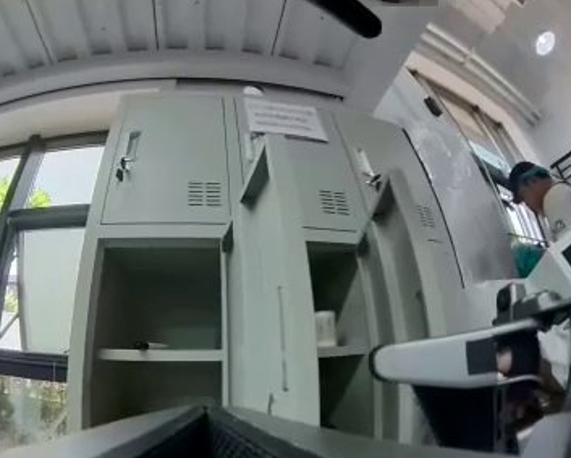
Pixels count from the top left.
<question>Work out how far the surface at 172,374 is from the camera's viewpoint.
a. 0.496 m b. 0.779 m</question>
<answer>a.</answer>
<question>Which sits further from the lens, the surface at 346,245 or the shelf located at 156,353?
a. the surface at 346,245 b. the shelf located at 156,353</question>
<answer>a.</answer>
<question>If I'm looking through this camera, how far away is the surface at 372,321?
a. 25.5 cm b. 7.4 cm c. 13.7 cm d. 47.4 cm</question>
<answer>d.</answer>
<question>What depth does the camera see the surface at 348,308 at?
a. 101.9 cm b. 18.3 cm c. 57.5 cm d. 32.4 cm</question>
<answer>c.</answer>
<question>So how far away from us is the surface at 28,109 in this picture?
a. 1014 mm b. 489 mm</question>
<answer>a.</answer>
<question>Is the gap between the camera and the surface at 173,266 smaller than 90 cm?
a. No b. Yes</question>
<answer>b.</answer>
